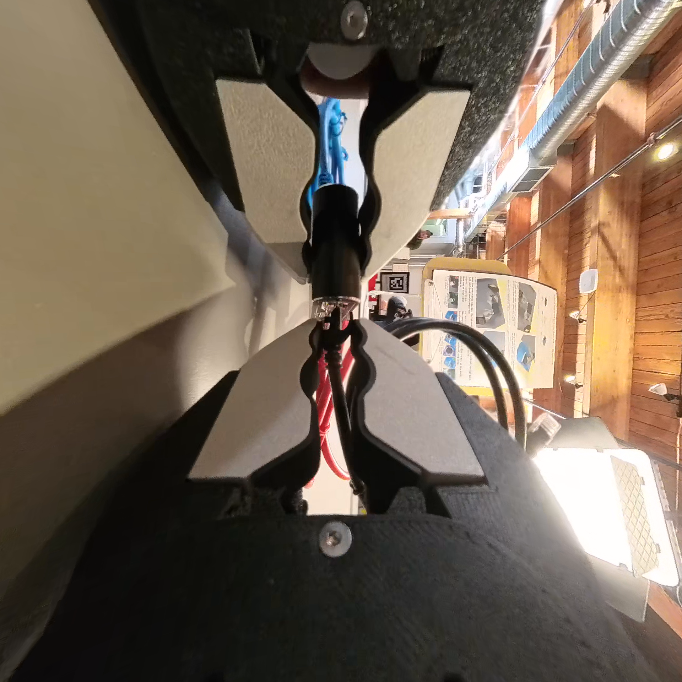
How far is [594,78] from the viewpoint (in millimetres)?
2583

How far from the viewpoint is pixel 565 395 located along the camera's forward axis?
159.84 inches

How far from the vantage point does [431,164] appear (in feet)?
0.319

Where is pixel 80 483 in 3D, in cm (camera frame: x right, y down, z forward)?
(-6.1, 3.4, 6.8)

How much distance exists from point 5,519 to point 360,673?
6.9cm

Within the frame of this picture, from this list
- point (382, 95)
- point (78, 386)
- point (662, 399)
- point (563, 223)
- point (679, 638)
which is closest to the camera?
point (78, 386)

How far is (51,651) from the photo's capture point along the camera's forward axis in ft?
0.135

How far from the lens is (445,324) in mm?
150

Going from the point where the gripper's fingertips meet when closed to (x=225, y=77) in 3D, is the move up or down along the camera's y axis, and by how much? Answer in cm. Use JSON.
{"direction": "up", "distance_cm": 6.1}

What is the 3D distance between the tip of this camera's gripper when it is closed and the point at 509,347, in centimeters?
71.3

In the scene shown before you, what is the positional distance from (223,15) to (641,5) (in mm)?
3764

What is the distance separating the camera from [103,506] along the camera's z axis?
7.3cm

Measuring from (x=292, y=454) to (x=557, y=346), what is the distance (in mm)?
5261

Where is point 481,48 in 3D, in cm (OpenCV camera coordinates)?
(3.6, -7.4, 7.2)

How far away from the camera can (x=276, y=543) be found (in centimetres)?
4.9

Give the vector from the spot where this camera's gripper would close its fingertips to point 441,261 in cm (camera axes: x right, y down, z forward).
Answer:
(25.2, -18.9, 57.1)

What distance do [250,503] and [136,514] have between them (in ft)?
0.074

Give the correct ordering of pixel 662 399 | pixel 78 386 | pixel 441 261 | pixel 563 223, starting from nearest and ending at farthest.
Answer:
1. pixel 78 386
2. pixel 441 261
3. pixel 662 399
4. pixel 563 223

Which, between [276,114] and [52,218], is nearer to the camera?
[52,218]

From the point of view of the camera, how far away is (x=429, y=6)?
62mm

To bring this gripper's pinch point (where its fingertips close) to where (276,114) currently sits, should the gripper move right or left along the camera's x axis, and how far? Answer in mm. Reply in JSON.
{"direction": "left", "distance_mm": 17}

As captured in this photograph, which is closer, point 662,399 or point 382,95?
point 382,95

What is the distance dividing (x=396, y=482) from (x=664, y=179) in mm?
4377

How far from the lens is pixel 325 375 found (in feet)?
0.522

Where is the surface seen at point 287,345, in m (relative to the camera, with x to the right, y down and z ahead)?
(-0.020, 0.002, 0.107)

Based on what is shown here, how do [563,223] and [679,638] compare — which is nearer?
[679,638]
